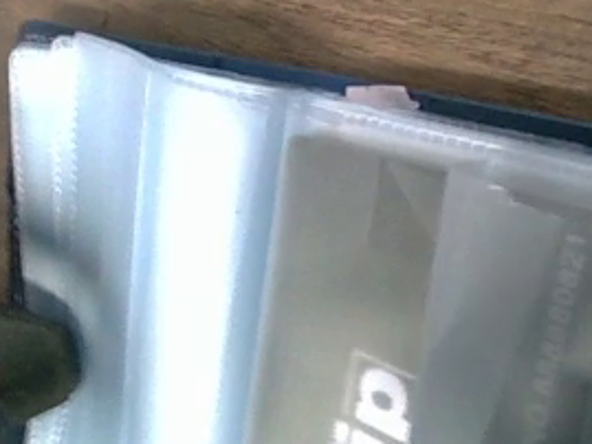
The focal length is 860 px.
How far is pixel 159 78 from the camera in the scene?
14.3 cm

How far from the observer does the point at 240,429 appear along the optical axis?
14.0cm

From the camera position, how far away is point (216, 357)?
143 mm

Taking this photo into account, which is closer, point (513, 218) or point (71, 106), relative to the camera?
point (513, 218)

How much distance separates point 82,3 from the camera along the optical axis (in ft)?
0.587

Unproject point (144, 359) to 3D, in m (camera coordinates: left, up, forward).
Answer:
(0.027, -0.024, 0.155)

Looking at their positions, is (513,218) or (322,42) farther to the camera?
(322,42)

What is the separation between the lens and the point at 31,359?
6.86 inches

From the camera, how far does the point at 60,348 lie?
173mm

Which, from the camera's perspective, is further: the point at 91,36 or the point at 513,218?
the point at 91,36

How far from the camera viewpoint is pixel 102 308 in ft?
0.543

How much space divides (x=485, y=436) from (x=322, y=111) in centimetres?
5.0

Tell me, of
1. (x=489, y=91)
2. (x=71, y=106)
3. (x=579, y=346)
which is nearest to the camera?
(x=579, y=346)

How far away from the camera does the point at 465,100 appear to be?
122mm

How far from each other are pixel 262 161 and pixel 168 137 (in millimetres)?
20

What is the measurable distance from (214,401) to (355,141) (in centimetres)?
5.2

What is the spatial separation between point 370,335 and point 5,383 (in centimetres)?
9.2

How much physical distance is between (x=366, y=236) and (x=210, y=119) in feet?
0.114

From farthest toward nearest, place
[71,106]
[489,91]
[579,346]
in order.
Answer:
[71,106] → [489,91] → [579,346]

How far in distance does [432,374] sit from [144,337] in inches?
2.44

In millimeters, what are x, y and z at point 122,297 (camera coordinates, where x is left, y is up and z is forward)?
(32, -14, 160)

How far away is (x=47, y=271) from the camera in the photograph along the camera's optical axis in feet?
0.576

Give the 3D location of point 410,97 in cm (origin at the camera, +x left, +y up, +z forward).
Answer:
(-1.7, 1.8, 12.6)
